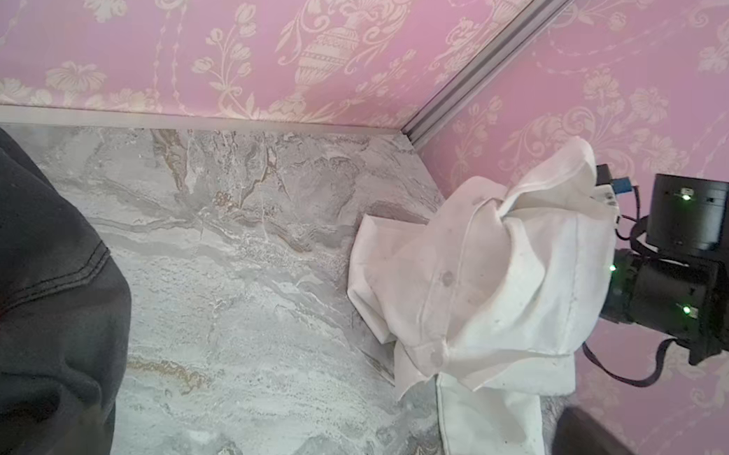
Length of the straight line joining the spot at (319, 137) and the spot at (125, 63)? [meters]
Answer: About 0.292 meters.
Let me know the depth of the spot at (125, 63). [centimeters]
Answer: About 43.2 centimeters.
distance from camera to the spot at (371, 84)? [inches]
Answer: That's 27.4 inches.
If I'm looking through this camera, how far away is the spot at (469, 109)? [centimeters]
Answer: Its depth is about 84.0 centimeters.
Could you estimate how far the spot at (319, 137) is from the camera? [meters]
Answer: The camera is 0.669 meters from the spot at (319, 137).
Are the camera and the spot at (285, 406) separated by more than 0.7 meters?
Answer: No.
